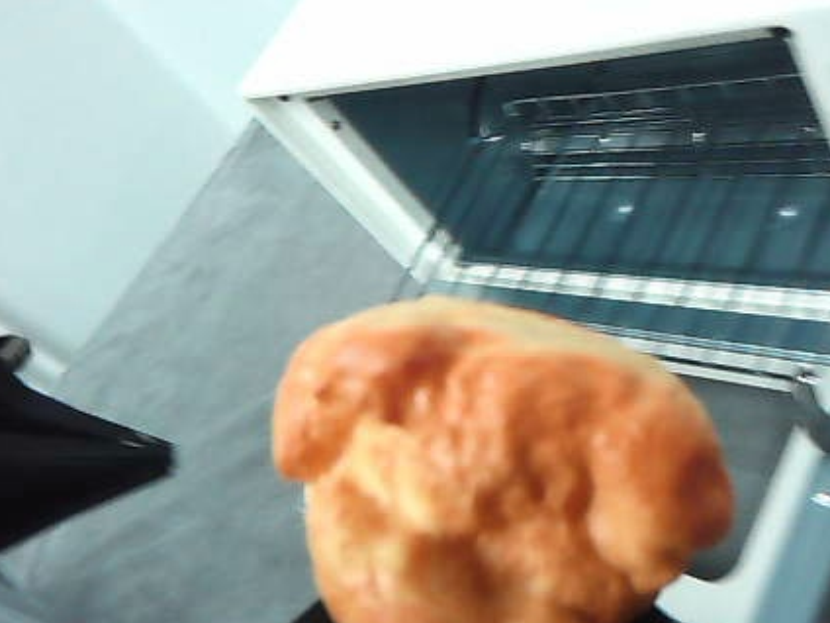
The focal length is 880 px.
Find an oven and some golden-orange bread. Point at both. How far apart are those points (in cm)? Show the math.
Oven: pixel (795, 187), depth ~ 44.2 cm
Golden-orange bread: pixel (511, 471), depth ~ 8.2 cm
Offset across the image ~ 18.5 cm
Depth offset = 44.2 - 8.2 = 36.0 cm
Distance = sqrt(offset across the image**2 + depth offset**2) = sqrt(18.5**2 + 36.0**2) = 40.5 cm
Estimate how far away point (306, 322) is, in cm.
67.8
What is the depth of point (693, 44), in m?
0.279
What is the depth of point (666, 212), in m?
0.481
